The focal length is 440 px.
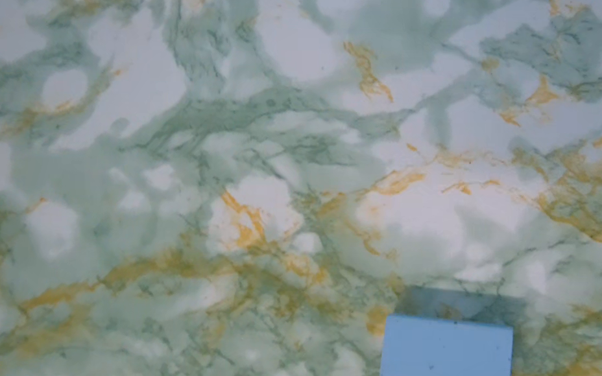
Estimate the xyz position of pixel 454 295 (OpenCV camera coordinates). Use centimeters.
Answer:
(7.5, 4.9, 20.3)

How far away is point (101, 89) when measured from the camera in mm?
308

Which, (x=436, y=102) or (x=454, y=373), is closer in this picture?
(x=454, y=373)

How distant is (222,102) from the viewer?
276 millimetres

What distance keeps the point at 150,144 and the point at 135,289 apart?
76mm

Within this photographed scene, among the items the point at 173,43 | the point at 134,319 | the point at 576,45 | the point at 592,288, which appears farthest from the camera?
the point at 173,43

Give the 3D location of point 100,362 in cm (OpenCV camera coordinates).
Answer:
(-9.9, 8.7, 27.0)

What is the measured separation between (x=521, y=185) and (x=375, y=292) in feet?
0.297

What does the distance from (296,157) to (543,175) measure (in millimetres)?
132

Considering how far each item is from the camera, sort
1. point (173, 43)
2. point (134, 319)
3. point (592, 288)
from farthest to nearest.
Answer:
point (173, 43), point (134, 319), point (592, 288)

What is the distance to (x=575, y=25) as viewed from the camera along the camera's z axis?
20.6 centimetres

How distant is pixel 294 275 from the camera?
0.238m

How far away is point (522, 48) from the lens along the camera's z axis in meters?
0.215

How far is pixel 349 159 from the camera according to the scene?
24.0 centimetres

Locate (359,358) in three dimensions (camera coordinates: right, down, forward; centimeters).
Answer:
(2.9, 8.0, 21.6)

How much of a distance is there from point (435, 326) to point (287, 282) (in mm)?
83

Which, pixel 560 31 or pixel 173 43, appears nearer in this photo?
pixel 560 31

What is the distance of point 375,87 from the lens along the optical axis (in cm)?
24.3

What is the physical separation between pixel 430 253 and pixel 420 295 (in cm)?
2.1

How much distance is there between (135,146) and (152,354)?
10.8cm

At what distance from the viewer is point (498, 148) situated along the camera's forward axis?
209 millimetres

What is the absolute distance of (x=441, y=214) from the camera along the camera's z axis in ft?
0.702

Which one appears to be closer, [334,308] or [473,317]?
[473,317]
